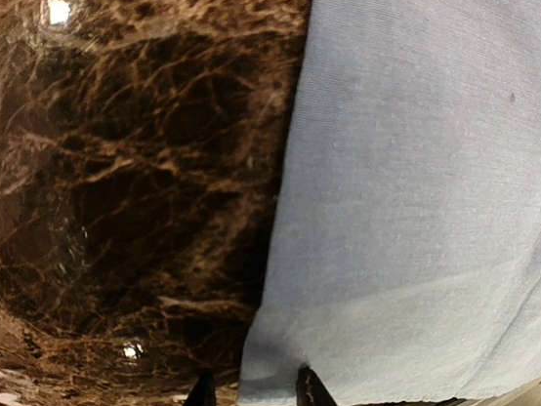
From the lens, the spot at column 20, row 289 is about 6 centimeters away.
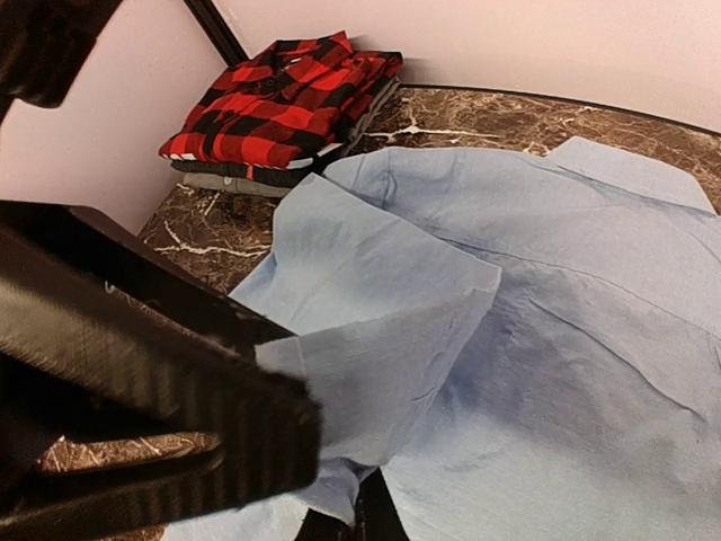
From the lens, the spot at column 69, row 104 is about 42 centimeters away.
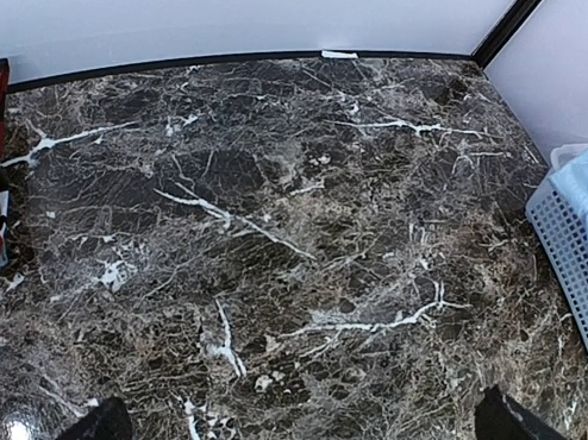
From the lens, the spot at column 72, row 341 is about 29 centimeters away.
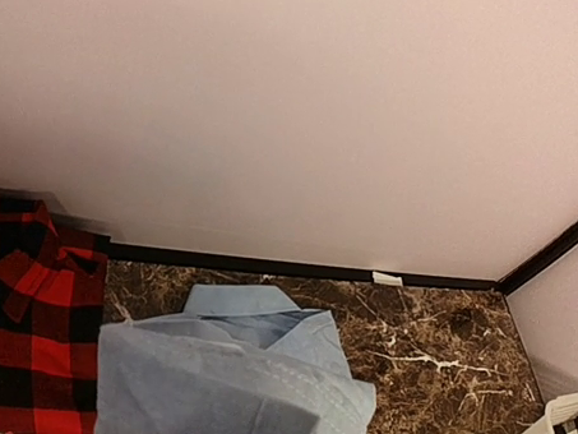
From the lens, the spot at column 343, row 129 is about 46 centimeters away.
